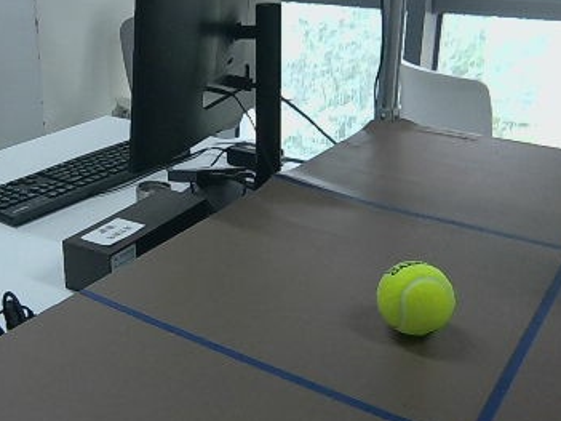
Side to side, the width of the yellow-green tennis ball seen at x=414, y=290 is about 2.6 inches.
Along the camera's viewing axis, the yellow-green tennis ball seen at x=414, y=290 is 25.8 inches out.
